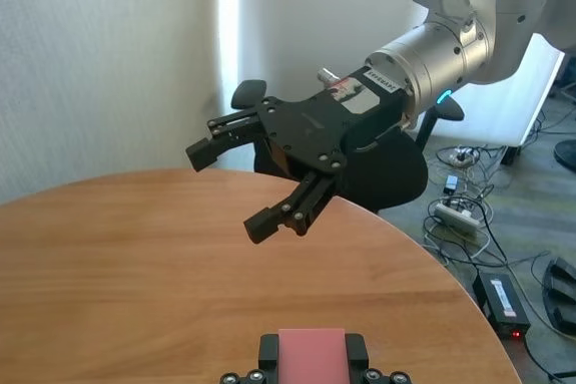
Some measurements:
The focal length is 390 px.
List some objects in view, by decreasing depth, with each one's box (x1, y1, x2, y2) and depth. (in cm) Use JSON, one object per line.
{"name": "white power strip", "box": [435, 203, 480, 235], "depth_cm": 159.9}
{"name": "black power adapter", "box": [473, 273, 530, 339], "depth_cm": 126.0}
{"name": "black office chair", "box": [231, 80, 428, 213], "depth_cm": 116.9}

